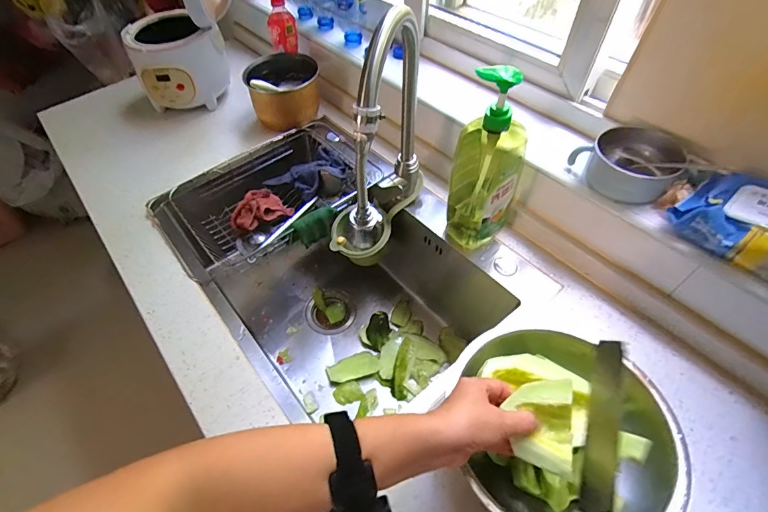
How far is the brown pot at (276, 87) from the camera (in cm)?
91.4
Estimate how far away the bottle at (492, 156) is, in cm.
61.4
